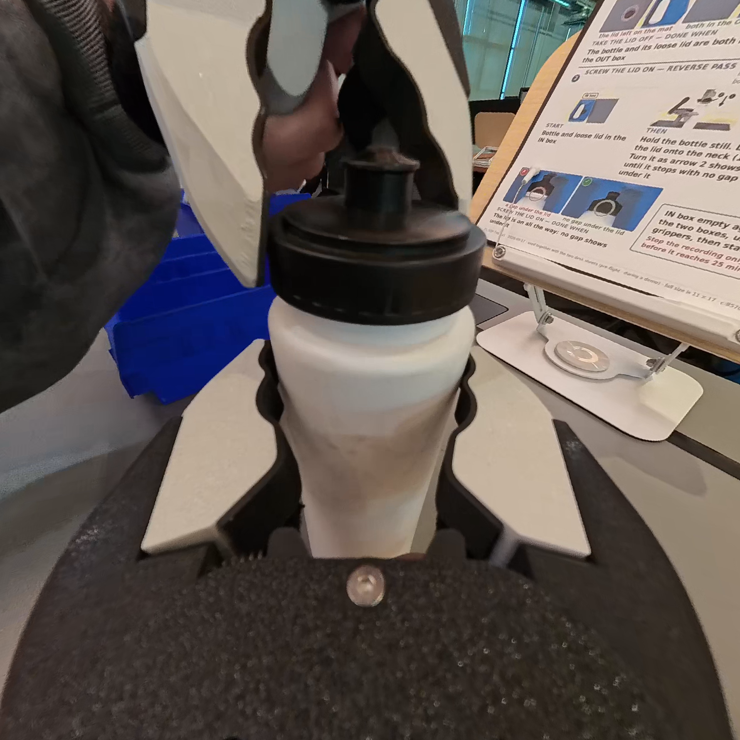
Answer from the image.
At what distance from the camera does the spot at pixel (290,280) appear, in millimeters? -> 80
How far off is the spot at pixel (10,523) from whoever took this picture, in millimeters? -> 223
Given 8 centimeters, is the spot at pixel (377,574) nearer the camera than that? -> Yes
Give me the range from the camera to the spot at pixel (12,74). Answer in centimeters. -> 10.5
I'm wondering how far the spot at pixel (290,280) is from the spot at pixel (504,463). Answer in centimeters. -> 7.0
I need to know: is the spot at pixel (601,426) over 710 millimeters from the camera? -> No
